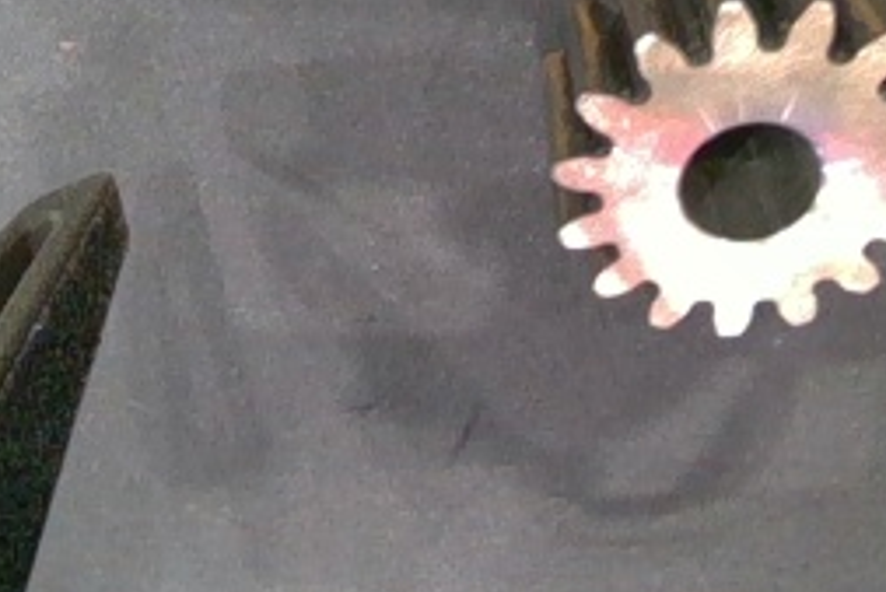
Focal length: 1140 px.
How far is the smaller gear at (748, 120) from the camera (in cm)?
11.6
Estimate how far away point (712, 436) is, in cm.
17.7
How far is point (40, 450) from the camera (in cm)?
10.4
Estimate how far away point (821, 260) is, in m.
0.13
